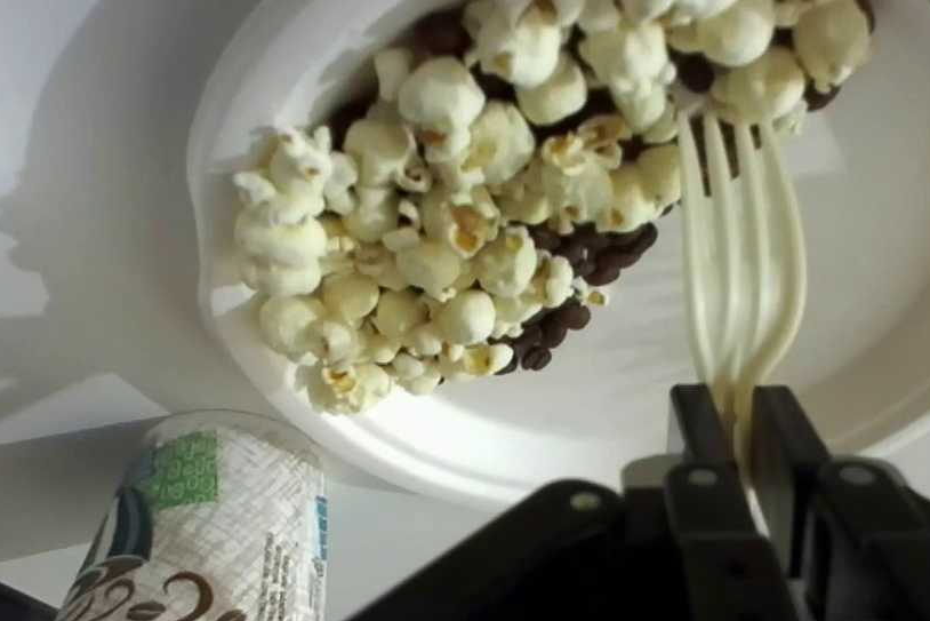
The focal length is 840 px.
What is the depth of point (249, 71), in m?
0.154
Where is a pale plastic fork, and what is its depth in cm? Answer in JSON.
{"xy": [739, 225], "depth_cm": 17.1}
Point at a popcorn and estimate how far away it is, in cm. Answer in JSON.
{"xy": [551, 102], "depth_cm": 16.3}
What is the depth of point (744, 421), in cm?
16.5
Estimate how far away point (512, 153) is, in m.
0.169
